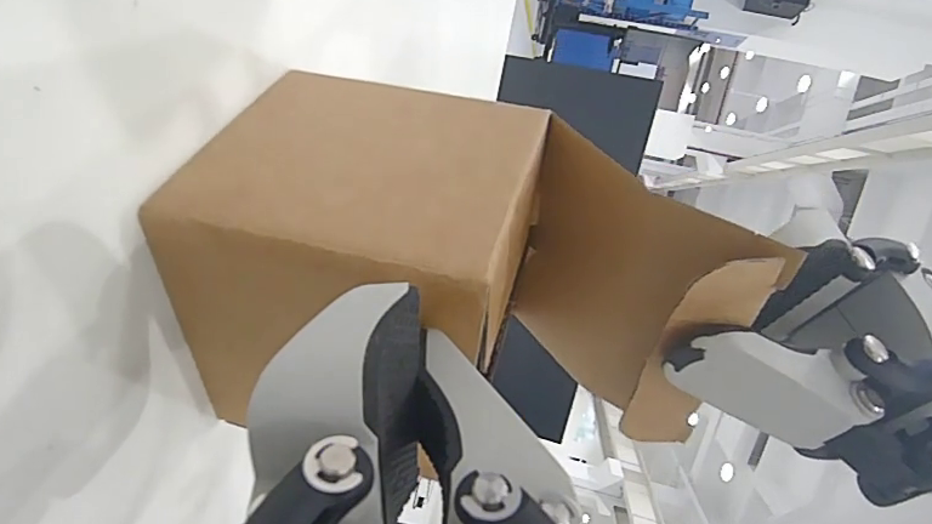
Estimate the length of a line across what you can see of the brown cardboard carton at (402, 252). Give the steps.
Real size ≈ 16.0 cm
Endpoints: (148, 242), (793, 269)
Size in pixels = sqrt((793 - 148)^2 + (269 - 242)^2) = 646 px
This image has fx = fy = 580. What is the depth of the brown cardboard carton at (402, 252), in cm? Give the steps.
Distance from the camera = focal length * real size / size in pixels = 580 * 16.0 / 646 = 14.4 cm
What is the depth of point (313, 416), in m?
0.097
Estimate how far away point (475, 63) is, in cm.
44.6
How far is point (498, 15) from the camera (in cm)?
48.4
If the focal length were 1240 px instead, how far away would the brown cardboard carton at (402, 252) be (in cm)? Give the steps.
Distance from the camera = focal length * real size / size in pixels = 1240 * 16.0 / 646 = 30.7 cm
